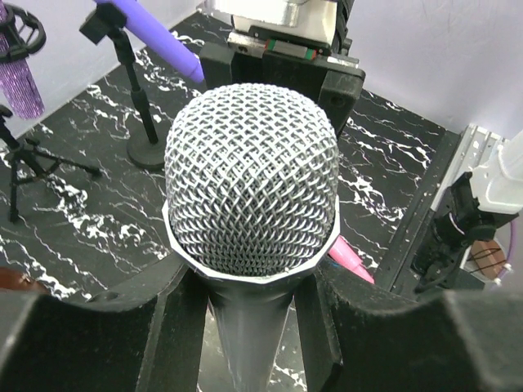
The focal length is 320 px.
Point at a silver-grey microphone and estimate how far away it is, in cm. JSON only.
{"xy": [251, 216], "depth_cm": 7.5}
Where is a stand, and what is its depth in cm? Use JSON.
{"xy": [106, 20], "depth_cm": 39.0}
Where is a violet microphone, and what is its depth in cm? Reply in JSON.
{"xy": [19, 87], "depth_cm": 38.8}
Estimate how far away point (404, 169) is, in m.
0.638
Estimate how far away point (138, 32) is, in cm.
40.2
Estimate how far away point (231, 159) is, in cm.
7.2
